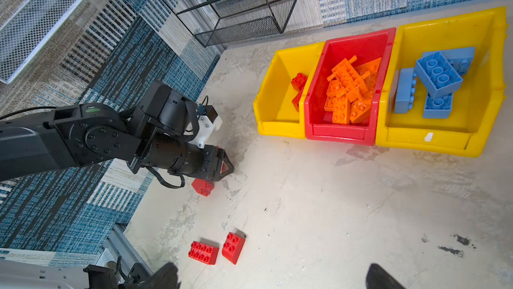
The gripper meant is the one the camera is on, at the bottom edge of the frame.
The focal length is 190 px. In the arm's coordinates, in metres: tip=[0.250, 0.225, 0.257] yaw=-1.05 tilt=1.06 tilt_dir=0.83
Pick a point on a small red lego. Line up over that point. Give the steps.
Small red lego: at (233, 244)
Going straight down, the gripper lands at: (349, 281)
Error right in the image ≈ -0.200 m
Error up in the image ≈ 0.062 m
Image right, in the arm's axes = (cos(yaw), sin(yaw)) = (cos(-1.05), sin(-1.05)) = (0.498, -0.867)
Image up, in the arm's axes = (-sin(yaw), cos(yaw)) = (0.867, 0.498)
Move = error right × image right + error up × image up = -0.200 × (0.498, -0.867) + 0.062 × (0.867, 0.498) = (-0.046, 0.204) m
New position = tip + move = (0.250, 0.225) + (-0.046, 0.204) = (0.204, 0.429) m
Length of the move = √((-0.046)² + 0.204²) = 0.209 m
Lined up already (within 0.02 m)? 0.209 ≥ 0.02, so no
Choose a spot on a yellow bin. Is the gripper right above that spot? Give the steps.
Yellow bin: at (457, 135)
Going straight down, the gripper lands at: (349, 281)
Error right in the image ≈ 0.170 m
Error up in the image ≈ 0.152 m
Image right, in the arm's axes = (cos(yaw), sin(yaw)) = (cos(-1.05), sin(-1.05)) = (0.498, -0.867)
Image up, in the arm's axes = (-sin(yaw), cos(yaw)) = (0.867, 0.498)
Move = error right × image right + error up × image up = 0.170 × (0.498, -0.867) + 0.152 × (0.867, 0.498) = (0.216, -0.072) m
New position = tip + move = (0.250, 0.225) + (0.216, -0.072) = (0.466, 0.153) m
Length of the move = √(0.216² + (-0.072)²) = 0.228 m
Lined up (within 0.02 m)? 0.228 ≥ 0.02, so no
